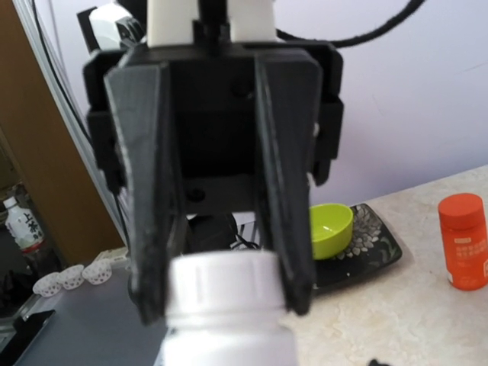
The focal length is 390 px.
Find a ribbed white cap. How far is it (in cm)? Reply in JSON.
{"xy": [216, 282], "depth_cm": 7.9}
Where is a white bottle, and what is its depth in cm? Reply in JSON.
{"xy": [226, 308], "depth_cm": 7.6}
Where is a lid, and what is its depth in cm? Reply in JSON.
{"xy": [461, 213], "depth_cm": 38.8}
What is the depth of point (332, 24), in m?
0.656
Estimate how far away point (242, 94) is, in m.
0.131
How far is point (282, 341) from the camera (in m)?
0.078
